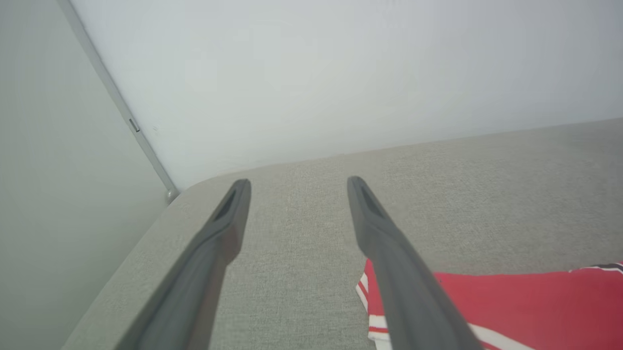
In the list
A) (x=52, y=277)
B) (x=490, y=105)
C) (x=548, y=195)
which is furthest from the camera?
(x=490, y=105)

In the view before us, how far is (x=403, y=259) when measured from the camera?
6.8 cm

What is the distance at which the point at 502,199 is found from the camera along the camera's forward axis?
0.950 ft

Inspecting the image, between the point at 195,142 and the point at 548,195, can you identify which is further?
the point at 195,142

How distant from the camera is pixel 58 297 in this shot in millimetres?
433

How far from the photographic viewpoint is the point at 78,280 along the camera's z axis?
473 mm

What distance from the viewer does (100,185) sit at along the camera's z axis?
0.543m

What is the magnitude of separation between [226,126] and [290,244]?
18.17 inches

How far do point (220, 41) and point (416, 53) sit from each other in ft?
1.426

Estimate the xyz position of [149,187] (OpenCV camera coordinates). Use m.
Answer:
(-0.457, 0.035, 0.683)

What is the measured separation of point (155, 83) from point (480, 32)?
755 millimetres

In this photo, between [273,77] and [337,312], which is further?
[273,77]

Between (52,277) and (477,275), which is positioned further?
(52,277)

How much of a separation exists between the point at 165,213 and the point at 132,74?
390 mm

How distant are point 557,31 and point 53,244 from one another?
109.5 cm

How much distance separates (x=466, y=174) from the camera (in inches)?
13.47

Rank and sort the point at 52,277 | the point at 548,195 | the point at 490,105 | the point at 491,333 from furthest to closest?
the point at 490,105 > the point at 52,277 > the point at 548,195 > the point at 491,333

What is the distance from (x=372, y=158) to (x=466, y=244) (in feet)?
0.723

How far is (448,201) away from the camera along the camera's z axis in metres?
0.306

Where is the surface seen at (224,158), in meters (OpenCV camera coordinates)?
(-0.253, -0.049, 0.712)

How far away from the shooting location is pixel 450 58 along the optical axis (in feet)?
1.700

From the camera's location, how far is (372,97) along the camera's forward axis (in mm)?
578

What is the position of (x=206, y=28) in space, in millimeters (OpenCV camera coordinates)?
(-230, -324, 520)
